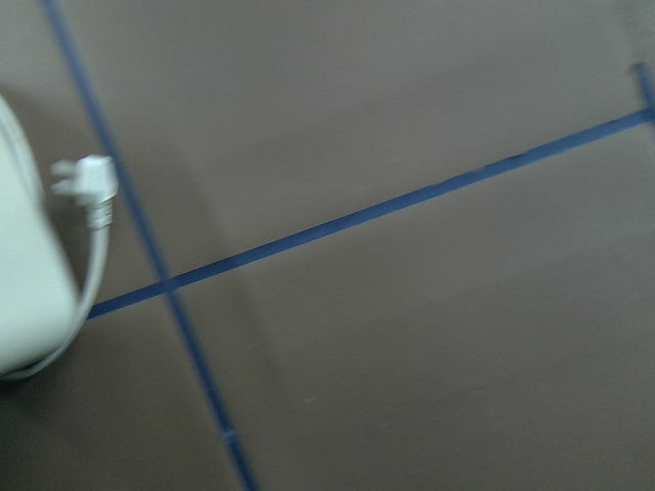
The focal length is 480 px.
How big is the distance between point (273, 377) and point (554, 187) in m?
0.254

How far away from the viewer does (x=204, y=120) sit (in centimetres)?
36.7

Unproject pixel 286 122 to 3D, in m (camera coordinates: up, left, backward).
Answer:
(0.096, 0.032, -0.361)

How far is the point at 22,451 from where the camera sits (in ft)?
1.312

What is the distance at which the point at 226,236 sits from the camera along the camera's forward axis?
0.371 meters

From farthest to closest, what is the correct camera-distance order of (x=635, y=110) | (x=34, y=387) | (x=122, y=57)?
(x=34, y=387) > (x=122, y=57) > (x=635, y=110)

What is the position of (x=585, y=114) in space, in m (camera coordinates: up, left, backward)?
(0.096, -0.184, -0.340)

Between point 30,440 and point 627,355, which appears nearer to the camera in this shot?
point 627,355

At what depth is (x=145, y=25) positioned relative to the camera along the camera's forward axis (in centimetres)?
36.9

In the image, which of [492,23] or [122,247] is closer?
[492,23]

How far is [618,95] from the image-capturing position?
13.25 inches

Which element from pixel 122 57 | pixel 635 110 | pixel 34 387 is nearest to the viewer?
pixel 635 110

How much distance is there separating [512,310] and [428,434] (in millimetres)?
114

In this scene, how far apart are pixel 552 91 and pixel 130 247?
1.114 ft

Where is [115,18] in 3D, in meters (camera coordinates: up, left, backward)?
(0.180, 0.166, -0.371)

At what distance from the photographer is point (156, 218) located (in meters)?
0.376

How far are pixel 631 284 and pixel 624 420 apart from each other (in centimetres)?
10.1

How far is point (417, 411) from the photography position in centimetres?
36.4

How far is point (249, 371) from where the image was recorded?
0.376 metres

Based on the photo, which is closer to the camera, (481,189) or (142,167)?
(481,189)

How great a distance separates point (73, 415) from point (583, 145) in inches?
17.77

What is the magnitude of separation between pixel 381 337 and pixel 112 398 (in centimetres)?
22.6

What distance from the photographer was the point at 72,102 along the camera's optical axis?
1.236 ft
